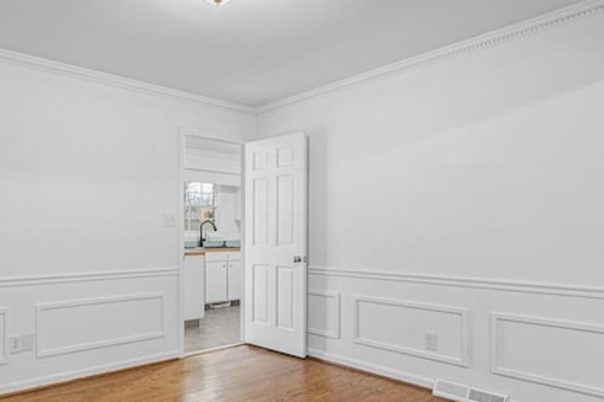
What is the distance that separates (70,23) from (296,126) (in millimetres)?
2374

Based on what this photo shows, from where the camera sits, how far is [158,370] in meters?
4.02

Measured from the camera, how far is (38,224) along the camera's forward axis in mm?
3579

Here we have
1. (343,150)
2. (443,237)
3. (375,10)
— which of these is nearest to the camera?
(375,10)

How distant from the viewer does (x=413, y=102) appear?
159 inches

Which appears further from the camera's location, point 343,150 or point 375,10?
point 343,150

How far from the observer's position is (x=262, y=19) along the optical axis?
3.13 meters

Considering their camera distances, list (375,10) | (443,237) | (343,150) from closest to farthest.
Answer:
(375,10) → (443,237) → (343,150)

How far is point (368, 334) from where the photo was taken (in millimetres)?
4212

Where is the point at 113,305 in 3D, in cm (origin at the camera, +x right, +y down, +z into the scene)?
(-160, 89, 399)

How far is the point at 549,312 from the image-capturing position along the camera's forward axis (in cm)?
327

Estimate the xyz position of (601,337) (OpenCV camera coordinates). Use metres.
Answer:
(1.72, 0.80, 3.07)

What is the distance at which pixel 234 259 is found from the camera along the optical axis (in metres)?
7.51

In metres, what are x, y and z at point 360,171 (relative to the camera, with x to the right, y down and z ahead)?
(0.49, -0.25, 4.36)

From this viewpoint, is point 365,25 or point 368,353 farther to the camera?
point 368,353

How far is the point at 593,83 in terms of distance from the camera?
319 cm

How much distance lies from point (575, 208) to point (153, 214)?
3.19 metres

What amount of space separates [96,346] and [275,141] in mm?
2502

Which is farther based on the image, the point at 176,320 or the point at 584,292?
the point at 176,320

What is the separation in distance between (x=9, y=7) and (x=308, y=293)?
10.8ft

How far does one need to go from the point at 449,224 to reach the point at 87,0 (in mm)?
2859

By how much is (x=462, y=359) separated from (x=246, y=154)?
2.82m

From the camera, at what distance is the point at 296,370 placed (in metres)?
4.17
